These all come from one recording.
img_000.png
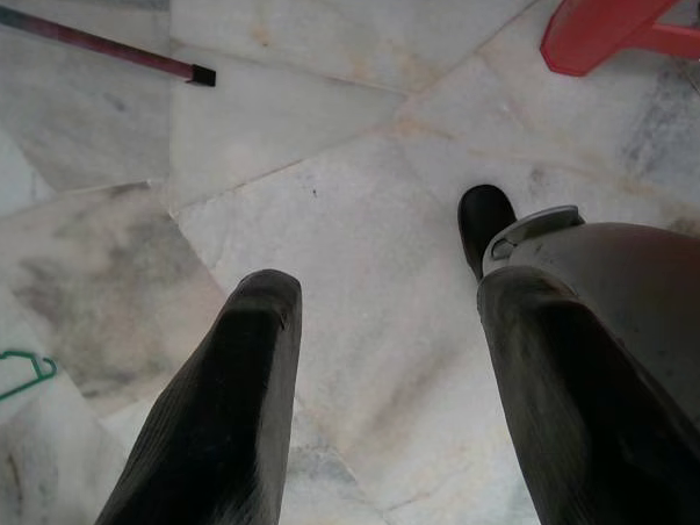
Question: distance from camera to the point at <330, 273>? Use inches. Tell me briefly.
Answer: 25.6 inches from the camera.

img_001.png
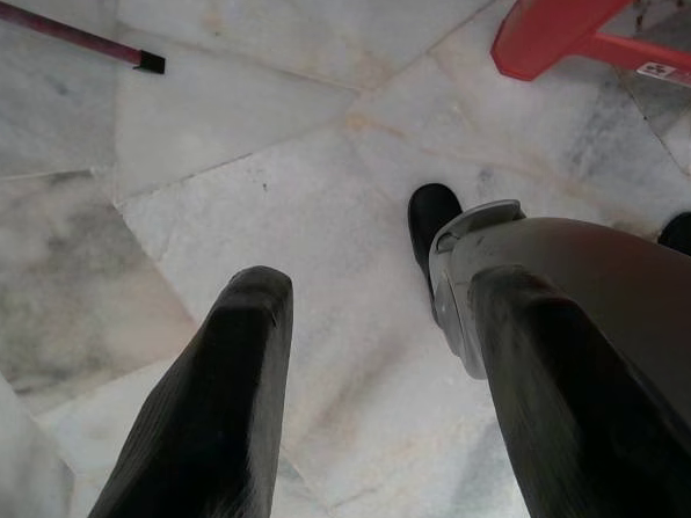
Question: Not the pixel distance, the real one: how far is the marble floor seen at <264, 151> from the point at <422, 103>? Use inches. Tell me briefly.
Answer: Around 8.4 inches, point to point.

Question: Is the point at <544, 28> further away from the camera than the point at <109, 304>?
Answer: no

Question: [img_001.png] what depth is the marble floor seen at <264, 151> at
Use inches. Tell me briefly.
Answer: 24.4 inches or so.

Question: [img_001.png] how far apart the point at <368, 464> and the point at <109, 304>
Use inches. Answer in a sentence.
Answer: The distance is about 16.8 inches.

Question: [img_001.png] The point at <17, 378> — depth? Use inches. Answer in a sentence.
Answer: It's about 27.7 inches away.

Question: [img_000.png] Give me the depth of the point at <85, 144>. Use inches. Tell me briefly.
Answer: Maybe 27.4 inches.

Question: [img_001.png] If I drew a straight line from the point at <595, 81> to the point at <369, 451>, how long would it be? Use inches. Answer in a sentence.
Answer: It comes to 22.3 inches.

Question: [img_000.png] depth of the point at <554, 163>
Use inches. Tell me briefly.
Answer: Around 23.1 inches.

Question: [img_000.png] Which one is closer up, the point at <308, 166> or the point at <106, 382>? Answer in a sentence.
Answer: The point at <308, 166> is the nearer one.

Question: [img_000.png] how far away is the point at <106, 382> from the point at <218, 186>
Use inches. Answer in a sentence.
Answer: It comes to 14.3 inches.

